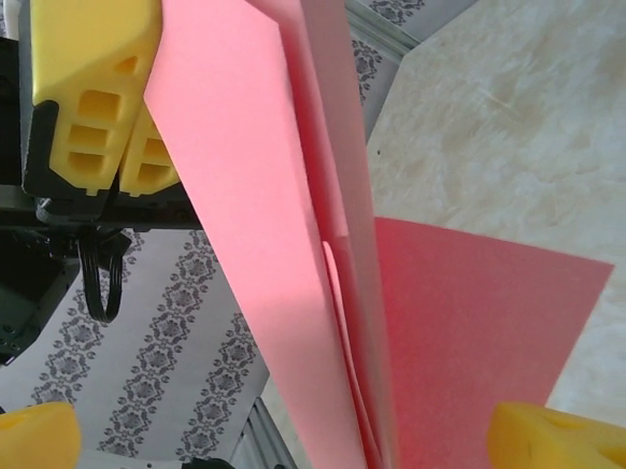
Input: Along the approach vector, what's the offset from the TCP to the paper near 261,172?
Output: ~1.2 centimetres
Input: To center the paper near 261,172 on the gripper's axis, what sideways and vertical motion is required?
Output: left: 0.4 centimetres, up: 5.3 centimetres
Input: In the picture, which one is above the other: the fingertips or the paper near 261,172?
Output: the paper near 261,172
